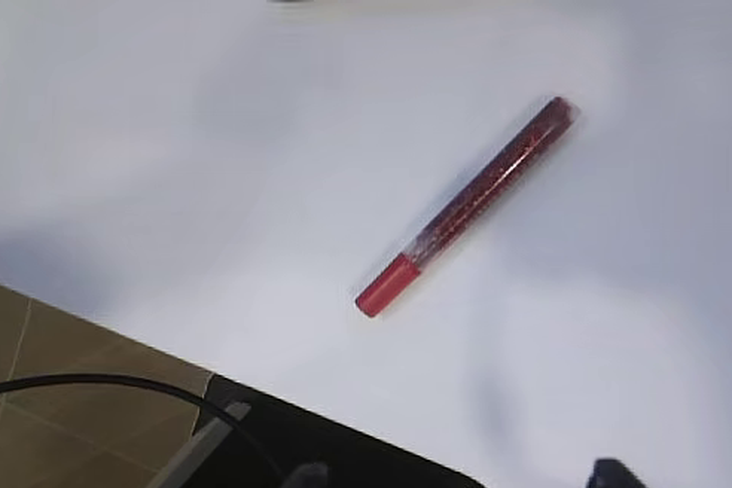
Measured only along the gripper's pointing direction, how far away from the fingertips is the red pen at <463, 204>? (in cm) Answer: 22.2 cm
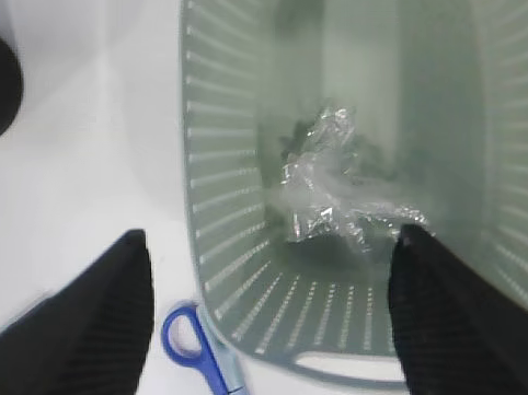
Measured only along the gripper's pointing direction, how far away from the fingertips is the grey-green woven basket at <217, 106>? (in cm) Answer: 14.8 cm
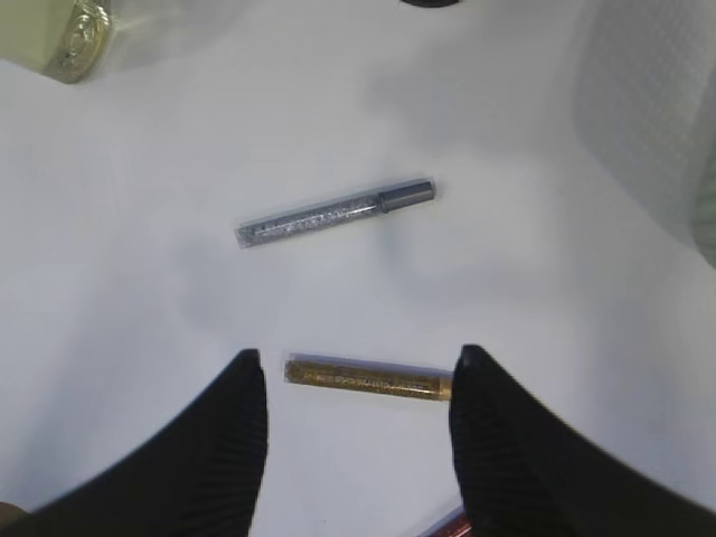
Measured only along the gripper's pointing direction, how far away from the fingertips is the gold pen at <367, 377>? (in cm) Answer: 17.7 cm
